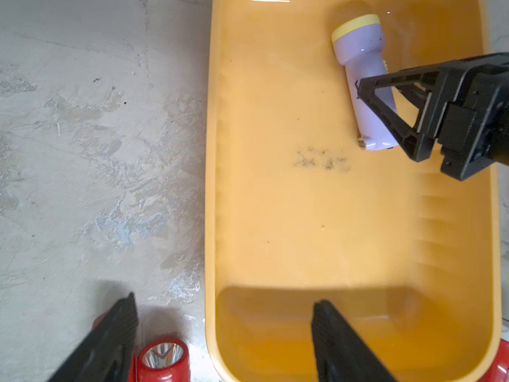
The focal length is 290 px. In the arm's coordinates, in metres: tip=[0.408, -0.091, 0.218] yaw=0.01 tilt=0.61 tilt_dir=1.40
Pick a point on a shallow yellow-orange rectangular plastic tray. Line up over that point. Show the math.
Shallow yellow-orange rectangular plastic tray: at (212, 169)
Where the gripper would land: (207, 248)
Offset right in the image ≈ 0.004 m
Offset up in the image ≈ 0.055 m
Image right, in the arm's axes = (cos(yaw), sin(yaw)) = (cos(0.01), sin(0.01)) = (1.000, 0.010)
Image up, in the arm's axes = (-sin(yaw), cos(yaw)) = (-0.010, 1.000)
Move = offset right × image right + offset up × image up = 0.004 × (1.000, 0.010) + 0.055 × (-0.010, 1.000) = (0.003, 0.055) m
Target = tip + move = (0.408, -0.091) + (0.003, 0.055) = (0.411, -0.036) m
Distance to move = √(0.003² + 0.055²) = 0.055 m
Already lined up (within 0.02 m)? 0.055 ≥ 0.02, so no
